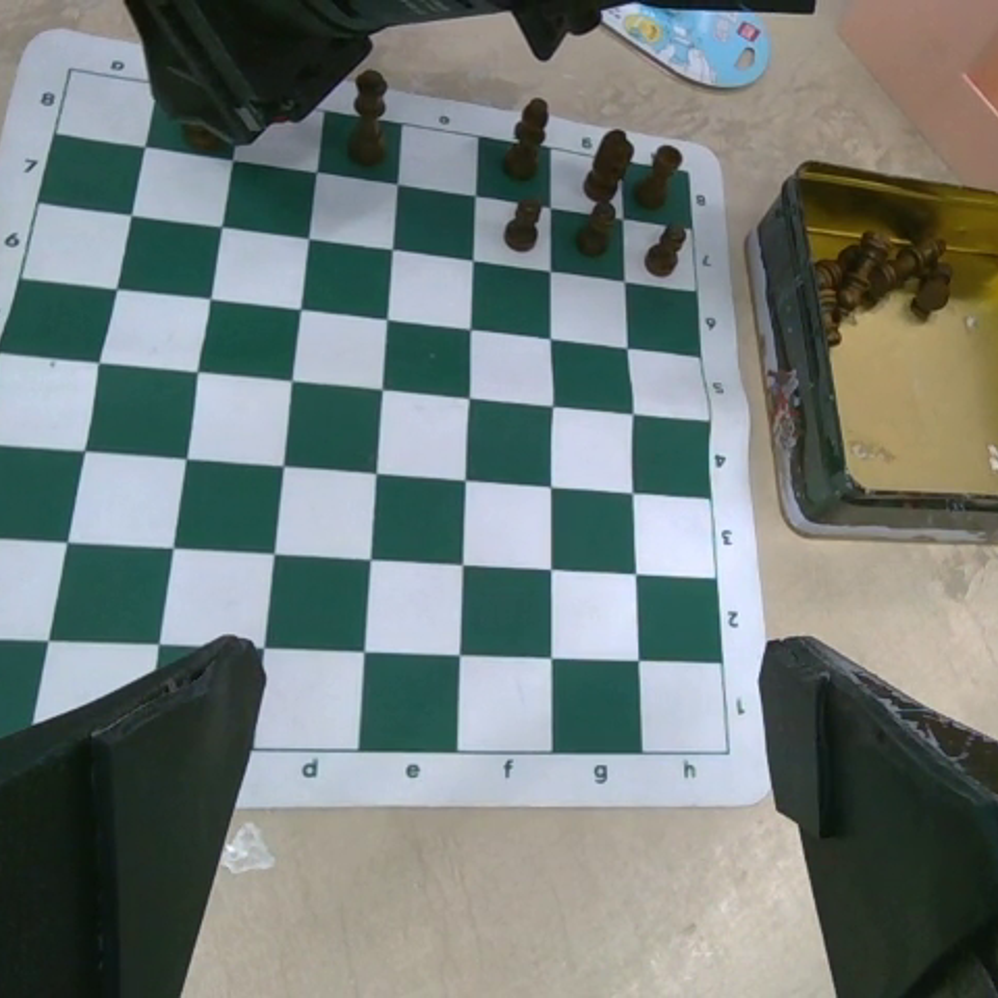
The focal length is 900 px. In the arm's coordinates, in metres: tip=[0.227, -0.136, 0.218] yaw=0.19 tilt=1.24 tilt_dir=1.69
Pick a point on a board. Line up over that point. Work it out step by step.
Board: pixel (344, 435)
Going straight down, the gripper lands at: (419, 786)
Offset right in the image: about -0.041 m
Offset up in the image: about 0.137 m
Image right, in the arm's axes = (cos(yaw), sin(yaw)) = (cos(0.19), sin(0.19)) = (0.982, 0.189)
Image up, in the arm's axes = (-sin(yaw), cos(yaw)) = (-0.189, 0.982)
Move = offset right * image right + offset up * image up = -0.041 * (0.982, 0.189) + 0.137 * (-0.189, 0.982) = (-0.066, 0.127) m
New position = tip + move = (0.227, -0.136) + (-0.066, 0.127) = (0.161, -0.009) m
Distance to move = sqrt((-0.066)^2 + 0.127^2) = 0.143 m
Lined up before the move (within 0.02 m)? 0.143 >= 0.02, so no
